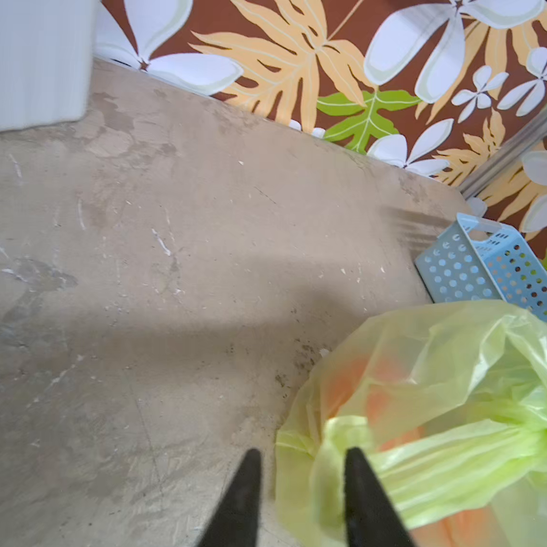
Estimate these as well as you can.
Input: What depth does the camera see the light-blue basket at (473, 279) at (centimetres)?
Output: 39 centimetres
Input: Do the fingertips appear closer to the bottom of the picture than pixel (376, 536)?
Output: no
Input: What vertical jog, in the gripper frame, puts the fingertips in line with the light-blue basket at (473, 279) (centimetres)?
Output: down: 8 centimetres
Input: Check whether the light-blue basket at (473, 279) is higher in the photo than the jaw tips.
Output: yes
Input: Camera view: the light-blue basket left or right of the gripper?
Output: right
